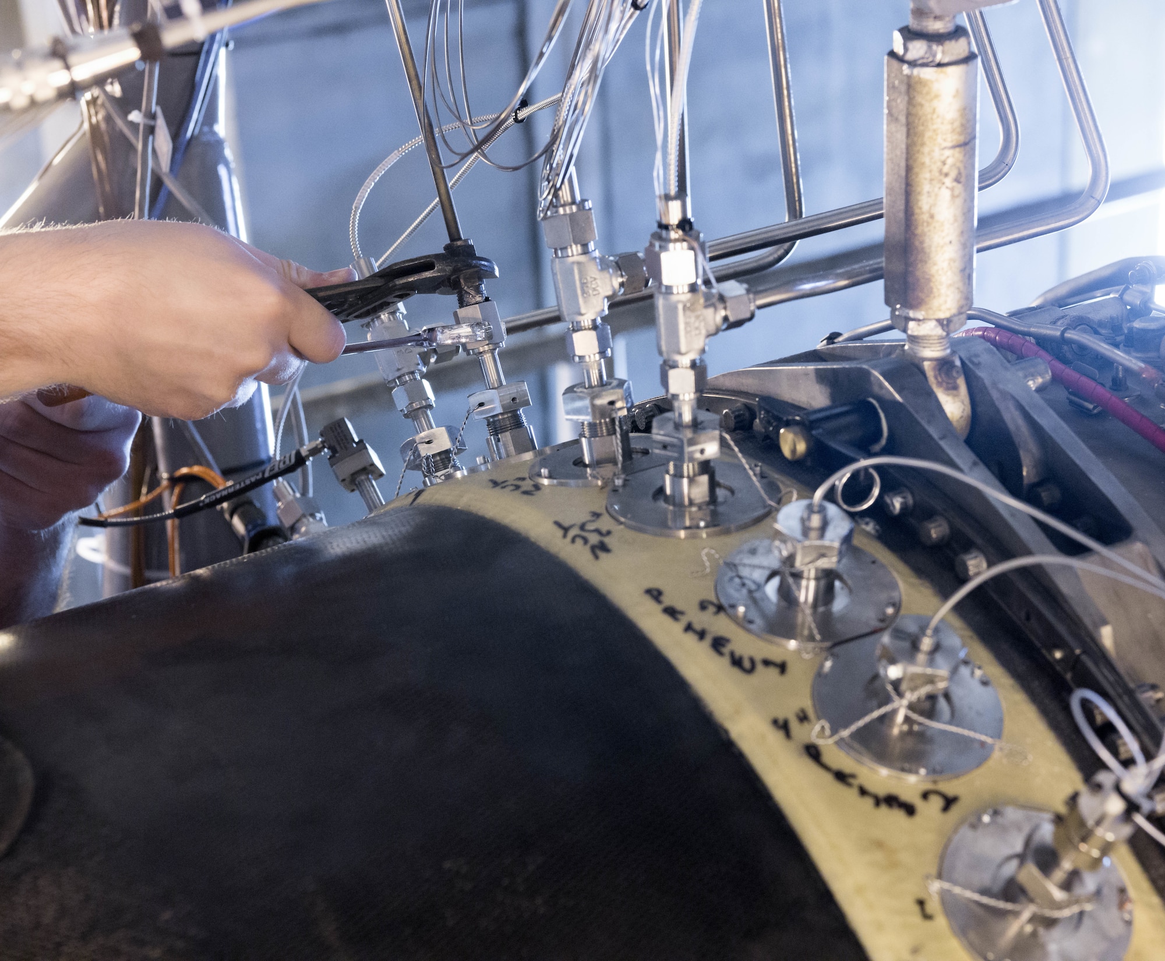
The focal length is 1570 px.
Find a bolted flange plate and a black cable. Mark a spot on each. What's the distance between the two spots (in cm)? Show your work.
Bolted flange plate: at (908, 735), depth ≈ 63.0 cm
Black cable: at (216, 494), depth ≈ 92.4 cm
Difference in the image plane ≈ 35.8 cm
Depth difference = 92.4 - 63.0 = 29.4 cm
Total distance = √(difference in the image plane² + depth difference²) = √(35.8² + 29.4²) = 46.3 cm
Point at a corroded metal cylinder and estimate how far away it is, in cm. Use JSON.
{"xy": [929, 176], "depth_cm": 69.1}
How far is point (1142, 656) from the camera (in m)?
0.687
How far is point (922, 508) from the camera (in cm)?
70.3
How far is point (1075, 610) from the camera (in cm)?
65.2
